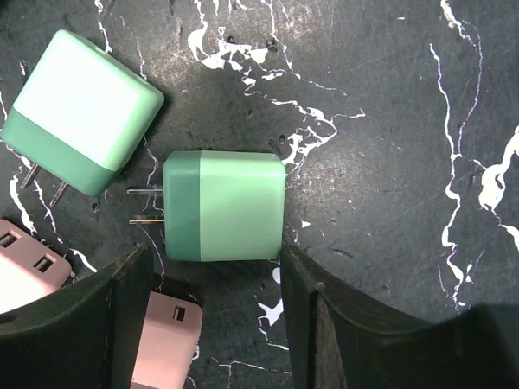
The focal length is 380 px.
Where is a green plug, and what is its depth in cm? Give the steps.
Location: (86, 105)
Opposite edges: (47, 171), (115, 59)
Size in pixels = √((115 − 47)² + (171 − 59)²) = 131 px
True size ≈ 4.6 cm
Distance = focal length × true size / size in pixels = 380 × 4.6 / 131 = 13.3 cm
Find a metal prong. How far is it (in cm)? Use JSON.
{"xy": [56, 196], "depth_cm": 16.5}
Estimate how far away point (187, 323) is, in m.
0.165
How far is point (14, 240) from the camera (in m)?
0.160
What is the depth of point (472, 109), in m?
0.156
